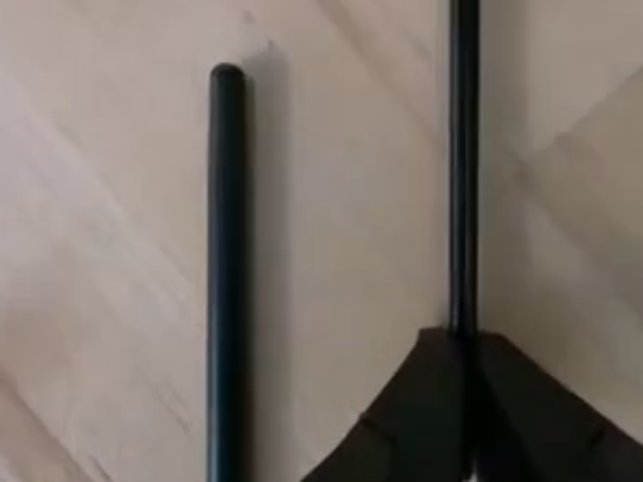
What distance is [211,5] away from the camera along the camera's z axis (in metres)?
0.107

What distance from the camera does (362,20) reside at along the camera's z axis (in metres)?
0.100

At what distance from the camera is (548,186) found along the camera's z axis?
0.319 feet

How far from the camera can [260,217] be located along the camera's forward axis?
0.106 meters

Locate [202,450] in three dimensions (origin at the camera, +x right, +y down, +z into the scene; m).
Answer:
(-0.019, 0.034, 0.116)

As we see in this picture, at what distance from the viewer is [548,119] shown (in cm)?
9.6

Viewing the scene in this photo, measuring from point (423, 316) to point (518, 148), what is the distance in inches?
1.14

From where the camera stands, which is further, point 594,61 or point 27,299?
point 27,299

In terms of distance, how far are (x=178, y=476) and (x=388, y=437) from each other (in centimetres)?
5.9

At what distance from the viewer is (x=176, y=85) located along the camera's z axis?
110mm

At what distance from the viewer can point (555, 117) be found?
9.6 cm

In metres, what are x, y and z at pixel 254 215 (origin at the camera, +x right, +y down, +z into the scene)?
(-0.010, -0.004, 0.106)

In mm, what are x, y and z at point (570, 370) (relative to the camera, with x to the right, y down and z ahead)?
(36, 19, 99)

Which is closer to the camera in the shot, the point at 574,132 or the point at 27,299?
the point at 574,132

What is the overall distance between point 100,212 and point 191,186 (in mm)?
15

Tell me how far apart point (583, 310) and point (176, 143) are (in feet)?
0.216

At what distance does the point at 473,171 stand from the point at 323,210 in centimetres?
2.3

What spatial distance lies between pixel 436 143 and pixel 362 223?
0.016 m

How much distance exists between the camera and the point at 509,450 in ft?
0.237

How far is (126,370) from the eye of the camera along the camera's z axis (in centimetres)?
11.6
